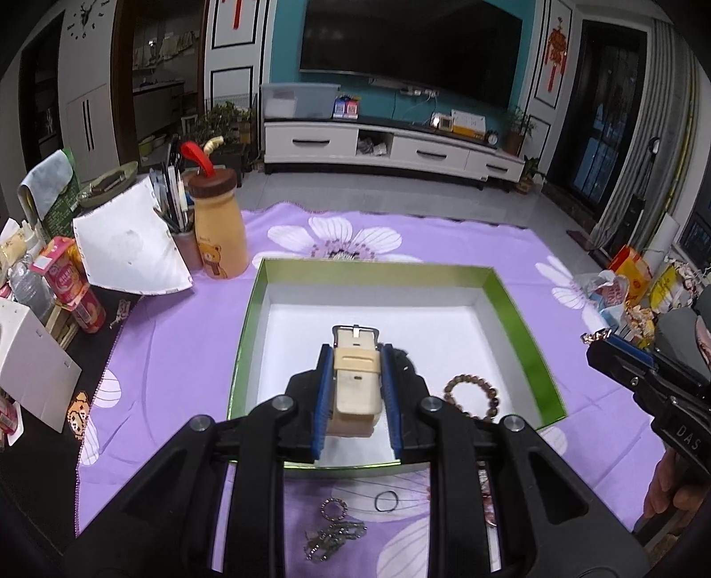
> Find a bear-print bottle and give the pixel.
x=220, y=227
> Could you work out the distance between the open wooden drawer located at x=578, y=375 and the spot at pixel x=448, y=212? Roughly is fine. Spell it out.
not in frame
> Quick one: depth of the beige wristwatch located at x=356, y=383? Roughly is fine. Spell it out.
five inches
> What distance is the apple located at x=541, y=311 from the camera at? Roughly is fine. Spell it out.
apple not visible
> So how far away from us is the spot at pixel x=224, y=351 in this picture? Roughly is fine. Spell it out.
eleven inches
